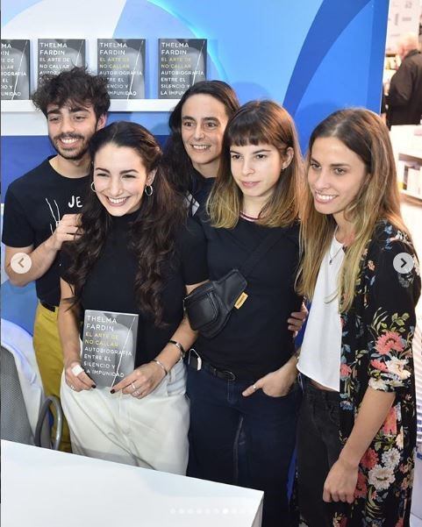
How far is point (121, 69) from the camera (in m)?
2.268
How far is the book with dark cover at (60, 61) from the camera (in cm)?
224.8
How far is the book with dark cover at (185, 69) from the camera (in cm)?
226.2
